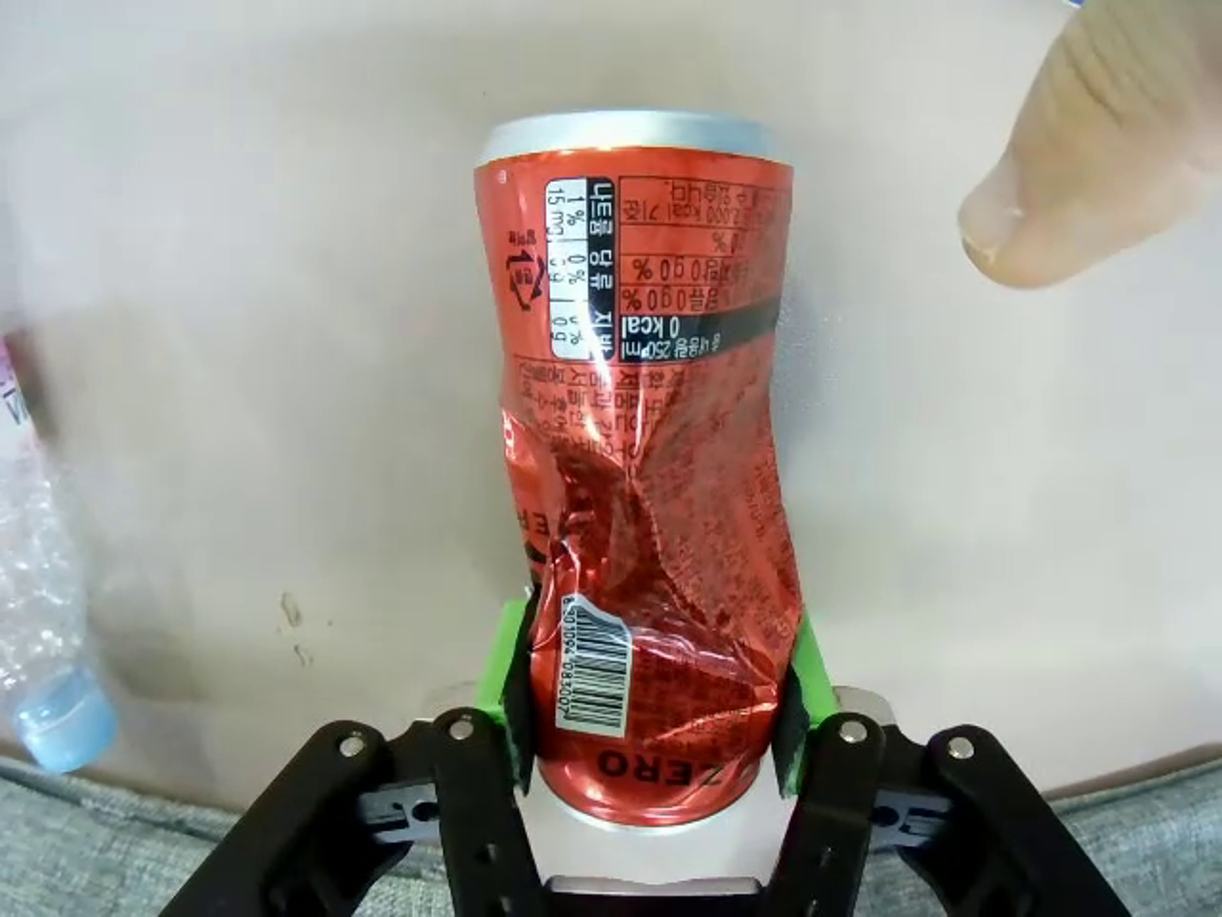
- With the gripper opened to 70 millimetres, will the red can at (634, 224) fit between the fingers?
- Yes.
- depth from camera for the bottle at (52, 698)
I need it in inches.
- 5.2 inches.
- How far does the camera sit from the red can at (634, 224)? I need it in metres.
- 0.088 metres.
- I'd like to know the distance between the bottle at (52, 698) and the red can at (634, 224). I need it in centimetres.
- 18.6 centimetres.
